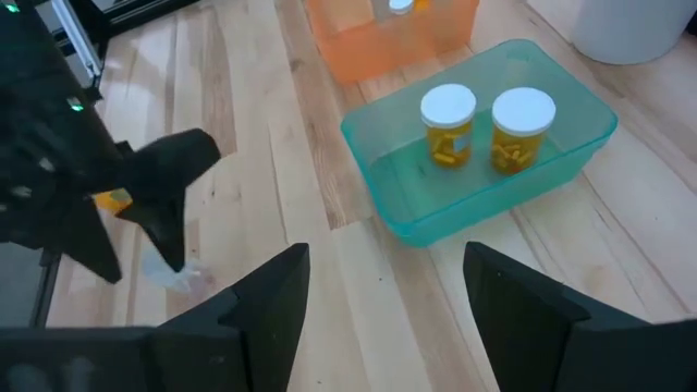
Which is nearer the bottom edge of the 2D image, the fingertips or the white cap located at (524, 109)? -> the fingertips
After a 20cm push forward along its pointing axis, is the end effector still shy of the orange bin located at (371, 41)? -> yes
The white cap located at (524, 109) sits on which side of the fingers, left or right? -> right
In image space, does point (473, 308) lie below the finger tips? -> yes
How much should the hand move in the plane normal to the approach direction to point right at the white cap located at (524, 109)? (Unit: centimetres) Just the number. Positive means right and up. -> 12.4, 2.5
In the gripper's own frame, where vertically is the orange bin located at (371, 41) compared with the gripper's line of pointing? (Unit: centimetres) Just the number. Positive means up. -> 8.2
